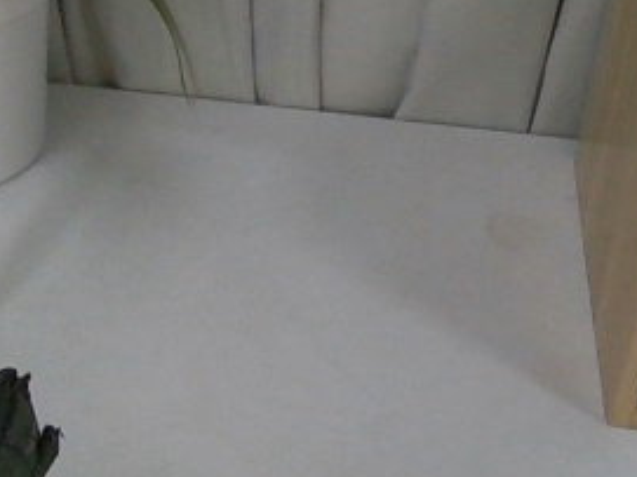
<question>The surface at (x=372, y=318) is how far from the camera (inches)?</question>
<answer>20.3 in</answer>
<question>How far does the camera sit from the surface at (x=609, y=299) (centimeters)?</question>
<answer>47.9 cm</answer>
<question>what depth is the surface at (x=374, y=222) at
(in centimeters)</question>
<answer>59.5 cm</answer>
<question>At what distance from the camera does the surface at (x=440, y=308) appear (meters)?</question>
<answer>0.523 m</answer>
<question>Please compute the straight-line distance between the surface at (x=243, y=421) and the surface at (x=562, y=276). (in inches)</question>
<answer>8.6 in</answer>
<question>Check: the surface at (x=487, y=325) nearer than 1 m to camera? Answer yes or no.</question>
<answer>yes</answer>
